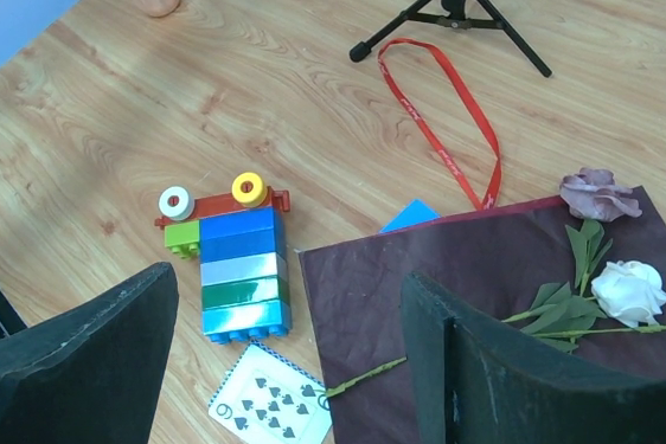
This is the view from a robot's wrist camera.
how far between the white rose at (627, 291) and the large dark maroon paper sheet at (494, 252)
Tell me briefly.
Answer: Straight line: 8.9 cm.
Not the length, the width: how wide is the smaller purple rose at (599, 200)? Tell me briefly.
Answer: Somewhere near 5.3 cm.
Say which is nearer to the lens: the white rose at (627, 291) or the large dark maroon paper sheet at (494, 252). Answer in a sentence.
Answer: The white rose is in front.
